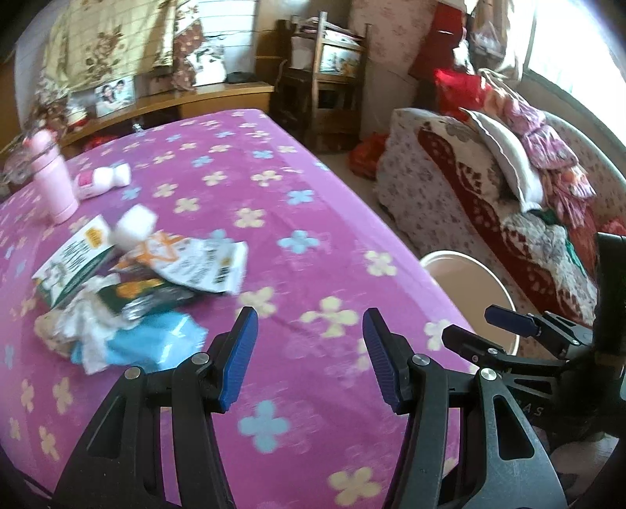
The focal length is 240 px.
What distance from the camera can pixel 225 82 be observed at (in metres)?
1.185

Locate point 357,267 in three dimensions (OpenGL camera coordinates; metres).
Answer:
(0.053, -0.013, -0.264)

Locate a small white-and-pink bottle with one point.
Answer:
(103, 181)

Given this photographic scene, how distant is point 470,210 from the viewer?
0.608 metres

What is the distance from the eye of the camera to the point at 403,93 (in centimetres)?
126.2

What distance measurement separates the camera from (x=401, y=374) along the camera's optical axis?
0.070 meters

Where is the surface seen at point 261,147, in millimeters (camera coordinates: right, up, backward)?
(-97, 217, -441)

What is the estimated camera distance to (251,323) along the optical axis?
0.110m

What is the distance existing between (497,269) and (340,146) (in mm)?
1183

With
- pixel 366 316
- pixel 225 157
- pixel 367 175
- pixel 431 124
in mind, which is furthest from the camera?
pixel 367 175

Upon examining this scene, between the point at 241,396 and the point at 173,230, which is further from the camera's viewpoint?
the point at 173,230

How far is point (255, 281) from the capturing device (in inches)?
9.27

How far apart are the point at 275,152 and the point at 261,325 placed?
34.4 cm

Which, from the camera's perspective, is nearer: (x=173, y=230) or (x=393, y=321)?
(x=393, y=321)

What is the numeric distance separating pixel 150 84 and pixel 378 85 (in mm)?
1462

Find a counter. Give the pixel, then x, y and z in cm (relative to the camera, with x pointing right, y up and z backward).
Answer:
[313,219], at (0.4, 4.7, -30.9)

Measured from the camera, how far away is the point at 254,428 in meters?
0.146

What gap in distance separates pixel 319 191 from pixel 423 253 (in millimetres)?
714

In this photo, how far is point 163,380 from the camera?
0.066 m
